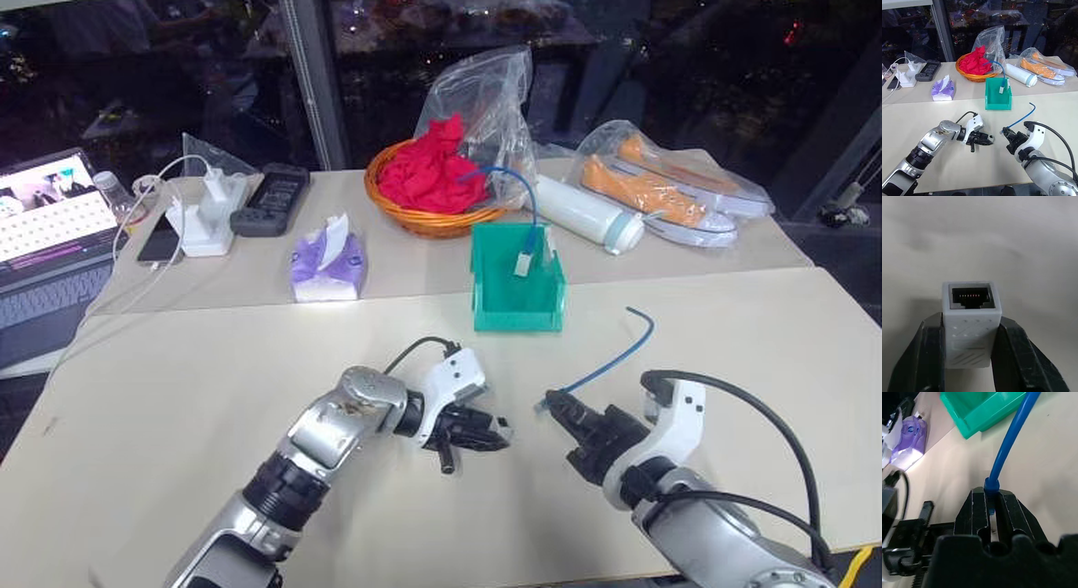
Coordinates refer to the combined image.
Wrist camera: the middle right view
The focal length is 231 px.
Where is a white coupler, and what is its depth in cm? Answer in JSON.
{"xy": [972, 311], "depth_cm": 8.1}
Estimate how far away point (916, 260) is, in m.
0.129
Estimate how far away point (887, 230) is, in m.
0.136
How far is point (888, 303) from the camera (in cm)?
11.2
